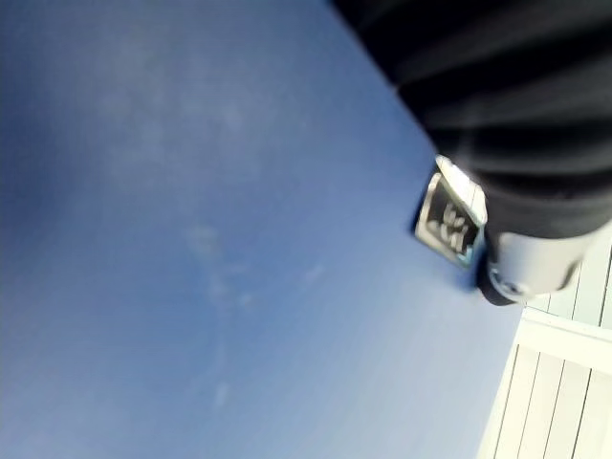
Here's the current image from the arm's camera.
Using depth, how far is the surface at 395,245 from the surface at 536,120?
Approximately 3.6 centimetres
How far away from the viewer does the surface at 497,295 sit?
Approximately 11.1 centimetres
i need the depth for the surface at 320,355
Approximately 6.3 centimetres
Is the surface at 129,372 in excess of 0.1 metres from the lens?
Nope
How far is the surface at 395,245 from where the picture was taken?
Approximately 7.1 centimetres
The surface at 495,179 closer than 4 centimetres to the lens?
Nope
